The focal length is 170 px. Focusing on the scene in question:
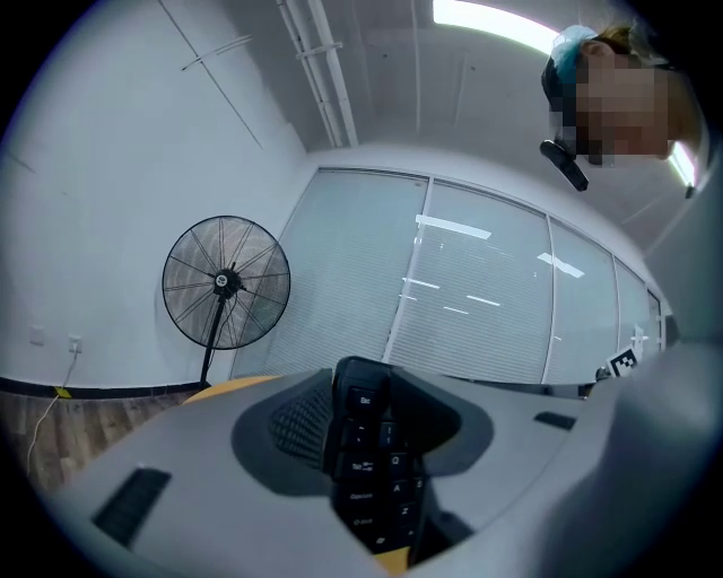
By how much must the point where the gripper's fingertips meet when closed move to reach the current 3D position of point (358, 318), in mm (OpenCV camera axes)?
(-30, 120, 851)

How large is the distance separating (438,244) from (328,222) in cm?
76.6

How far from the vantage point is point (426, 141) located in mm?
1260

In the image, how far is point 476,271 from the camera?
3.070ft

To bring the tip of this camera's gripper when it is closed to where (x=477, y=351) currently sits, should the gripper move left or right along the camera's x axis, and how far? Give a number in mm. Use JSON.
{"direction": "right", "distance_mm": 643}

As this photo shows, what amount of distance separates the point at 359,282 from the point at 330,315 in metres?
0.262

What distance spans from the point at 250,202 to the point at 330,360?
108.2cm

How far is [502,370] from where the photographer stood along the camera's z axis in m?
0.774

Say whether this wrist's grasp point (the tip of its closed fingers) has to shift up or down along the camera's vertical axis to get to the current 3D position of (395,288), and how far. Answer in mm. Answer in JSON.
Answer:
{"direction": "up", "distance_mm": 55}

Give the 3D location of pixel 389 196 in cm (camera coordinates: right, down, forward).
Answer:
(19.4, -67.1, 114.6)

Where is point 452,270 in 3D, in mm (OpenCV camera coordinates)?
(544, -111, 958)

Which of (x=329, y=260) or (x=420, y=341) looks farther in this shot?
(x=329, y=260)

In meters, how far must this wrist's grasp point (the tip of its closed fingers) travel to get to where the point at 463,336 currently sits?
0.962

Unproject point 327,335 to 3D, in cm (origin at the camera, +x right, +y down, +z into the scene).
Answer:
(-20.6, 27.5, 95.6)

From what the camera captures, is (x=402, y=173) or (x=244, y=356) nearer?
(x=244, y=356)

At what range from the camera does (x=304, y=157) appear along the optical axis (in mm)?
1268

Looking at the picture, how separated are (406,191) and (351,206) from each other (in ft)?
1.373

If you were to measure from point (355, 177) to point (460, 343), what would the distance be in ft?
4.608

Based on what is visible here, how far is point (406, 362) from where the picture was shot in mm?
867

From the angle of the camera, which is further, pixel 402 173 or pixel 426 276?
pixel 402 173

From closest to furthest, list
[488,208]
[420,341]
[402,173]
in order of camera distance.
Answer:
[420,341], [488,208], [402,173]

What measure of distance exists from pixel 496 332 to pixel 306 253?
1300mm

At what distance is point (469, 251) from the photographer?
972mm

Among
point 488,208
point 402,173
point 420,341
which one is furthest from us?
point 402,173

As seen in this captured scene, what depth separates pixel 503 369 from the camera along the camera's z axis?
30.50 inches

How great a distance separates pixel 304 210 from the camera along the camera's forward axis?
47.81 inches

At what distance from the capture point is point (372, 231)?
108.9cm
